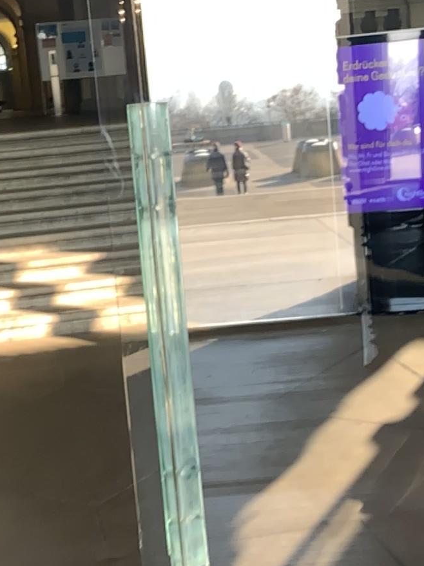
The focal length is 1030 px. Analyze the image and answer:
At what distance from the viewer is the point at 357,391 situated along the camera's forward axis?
198 inches

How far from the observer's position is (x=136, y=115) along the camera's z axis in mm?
2404

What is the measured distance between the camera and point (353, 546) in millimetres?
3524

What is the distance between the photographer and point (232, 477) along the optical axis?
4198 mm

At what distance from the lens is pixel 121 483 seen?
166 inches

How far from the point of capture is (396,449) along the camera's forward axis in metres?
4.31
